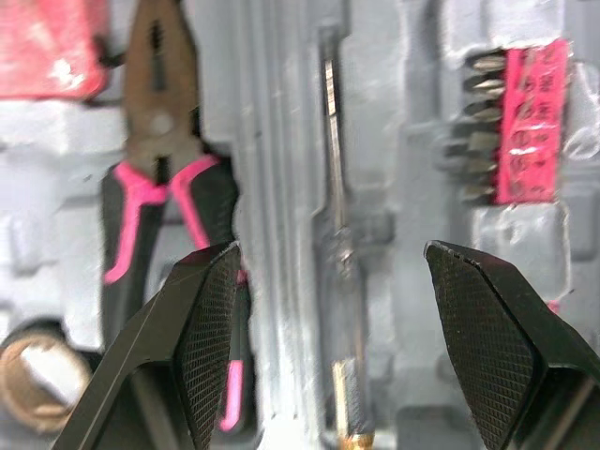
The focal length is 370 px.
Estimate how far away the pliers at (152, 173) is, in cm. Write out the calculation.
Actual size ≈ 4.2 cm
Opposite edges: (107, 173), (232, 174)
Size in the image = √((232 - 107)² + (174 - 173)²) = 125 px
Depth = focal length · actual size / size in the image = 370 · 4.2 / 125 = 12.4 cm
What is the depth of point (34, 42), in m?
0.12
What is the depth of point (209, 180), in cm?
11.8
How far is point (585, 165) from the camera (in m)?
0.11
